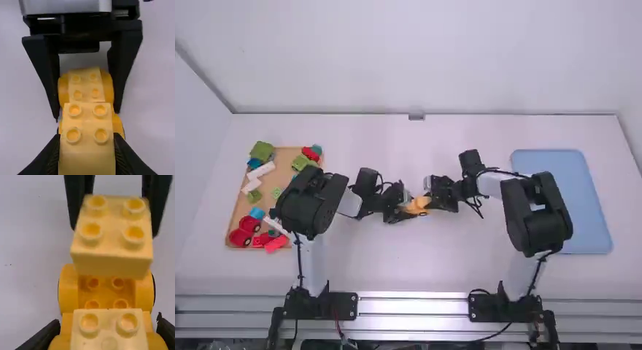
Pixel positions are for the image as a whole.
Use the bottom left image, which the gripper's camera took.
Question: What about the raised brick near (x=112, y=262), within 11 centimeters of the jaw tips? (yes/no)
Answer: yes

